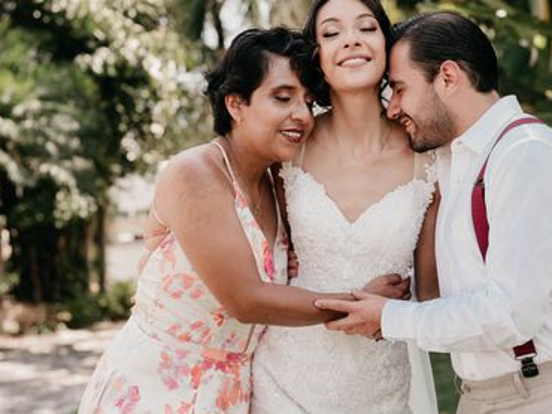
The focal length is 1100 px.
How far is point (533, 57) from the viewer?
27.2 ft

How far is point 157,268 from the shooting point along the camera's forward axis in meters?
3.16

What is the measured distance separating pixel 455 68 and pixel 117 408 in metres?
1.33

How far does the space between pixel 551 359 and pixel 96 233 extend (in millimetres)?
13879

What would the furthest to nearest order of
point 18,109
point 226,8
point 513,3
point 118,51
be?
point 226,8 > point 118,51 > point 18,109 > point 513,3

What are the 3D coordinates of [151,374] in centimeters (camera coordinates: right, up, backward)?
(-35, -47, -312)

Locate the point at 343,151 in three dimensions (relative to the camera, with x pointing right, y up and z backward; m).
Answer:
(0.21, 0.17, -3.33)

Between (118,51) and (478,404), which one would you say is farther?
(118,51)

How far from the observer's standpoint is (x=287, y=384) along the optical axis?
3165mm

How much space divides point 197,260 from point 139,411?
0.49m

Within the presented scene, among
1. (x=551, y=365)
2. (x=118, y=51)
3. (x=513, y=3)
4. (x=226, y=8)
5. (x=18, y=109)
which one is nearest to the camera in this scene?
(x=551, y=365)

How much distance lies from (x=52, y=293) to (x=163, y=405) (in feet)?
39.4

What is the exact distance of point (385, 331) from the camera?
2759 mm

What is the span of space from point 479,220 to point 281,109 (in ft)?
2.33

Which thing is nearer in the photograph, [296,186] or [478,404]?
[478,404]

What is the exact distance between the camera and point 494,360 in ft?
8.79

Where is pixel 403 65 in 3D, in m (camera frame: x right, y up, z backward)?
(0.34, 0.38, -2.94)

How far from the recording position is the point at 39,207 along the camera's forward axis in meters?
13.4

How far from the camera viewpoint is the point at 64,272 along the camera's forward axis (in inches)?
586

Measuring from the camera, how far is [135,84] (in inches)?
603

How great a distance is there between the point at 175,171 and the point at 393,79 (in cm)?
64

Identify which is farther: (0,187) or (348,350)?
(0,187)

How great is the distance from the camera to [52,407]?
30.0 ft
